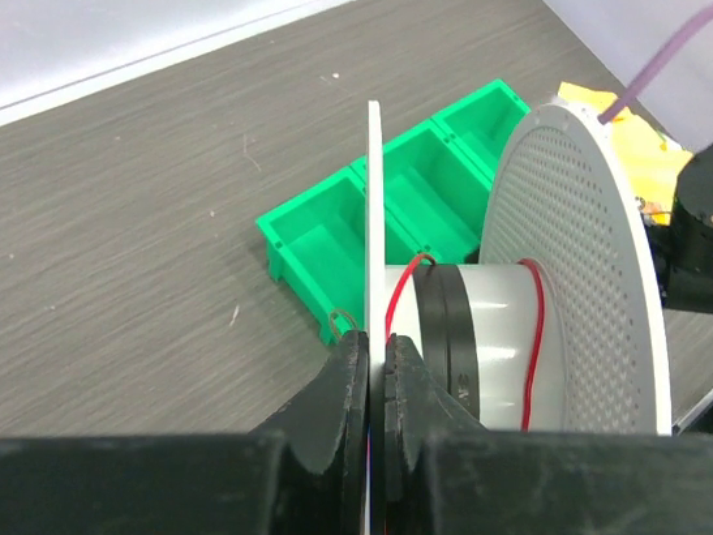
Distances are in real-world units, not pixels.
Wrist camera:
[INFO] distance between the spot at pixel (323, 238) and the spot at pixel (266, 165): 4.6 inches
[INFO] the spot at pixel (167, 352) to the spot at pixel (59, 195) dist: 8.5 inches
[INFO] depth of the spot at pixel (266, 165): 26.6 inches
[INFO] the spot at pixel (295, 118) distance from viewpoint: 28.0 inches
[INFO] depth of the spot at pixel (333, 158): 27.4 inches
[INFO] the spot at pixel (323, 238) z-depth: 25.4 inches
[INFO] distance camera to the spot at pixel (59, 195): 24.4 inches
